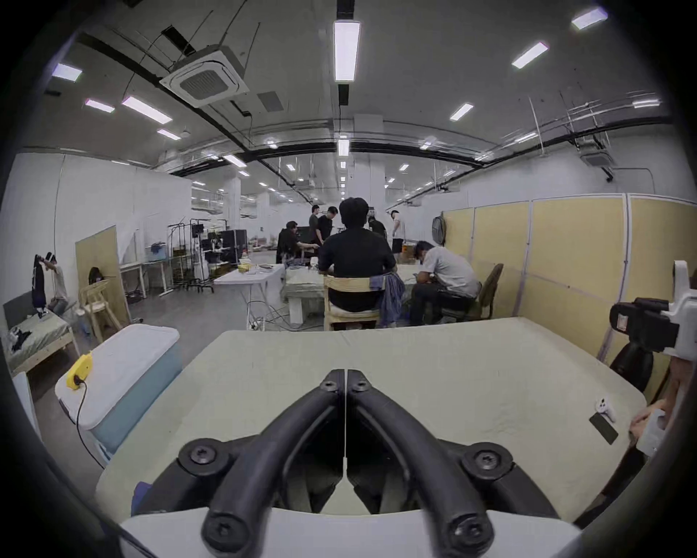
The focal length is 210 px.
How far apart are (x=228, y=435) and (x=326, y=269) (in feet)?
3.870

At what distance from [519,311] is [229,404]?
218.2cm

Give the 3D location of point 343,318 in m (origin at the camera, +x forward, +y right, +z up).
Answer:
(1.502, -0.035, -0.285)

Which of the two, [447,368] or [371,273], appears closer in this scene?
[447,368]

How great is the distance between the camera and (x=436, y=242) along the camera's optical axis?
3293 mm

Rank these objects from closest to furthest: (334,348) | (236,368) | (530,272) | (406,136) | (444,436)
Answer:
(444,436), (236,368), (334,348), (530,272), (406,136)

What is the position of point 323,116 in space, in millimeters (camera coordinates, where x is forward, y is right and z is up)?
(5408, -817, 5407)

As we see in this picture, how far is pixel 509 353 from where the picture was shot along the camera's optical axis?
29.64 inches

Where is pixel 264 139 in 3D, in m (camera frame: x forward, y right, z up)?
(5.511, -2.820, 4.700)

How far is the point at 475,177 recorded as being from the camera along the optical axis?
682.1 cm

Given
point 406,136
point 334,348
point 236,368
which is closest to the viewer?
point 236,368

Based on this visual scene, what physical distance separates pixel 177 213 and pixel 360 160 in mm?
5857

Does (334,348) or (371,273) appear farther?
(371,273)

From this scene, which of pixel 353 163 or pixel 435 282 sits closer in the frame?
pixel 435 282

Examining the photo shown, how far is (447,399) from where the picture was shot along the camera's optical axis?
1.871 ft

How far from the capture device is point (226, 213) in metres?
6.441

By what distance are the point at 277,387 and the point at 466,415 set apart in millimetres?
644

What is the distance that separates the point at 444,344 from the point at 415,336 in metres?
0.162

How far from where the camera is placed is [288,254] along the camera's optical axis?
4031 millimetres

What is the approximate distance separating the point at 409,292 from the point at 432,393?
1.564 metres

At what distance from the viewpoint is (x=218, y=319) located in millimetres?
2375

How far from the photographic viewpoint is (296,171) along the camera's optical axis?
23.477 feet

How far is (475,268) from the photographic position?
2271mm
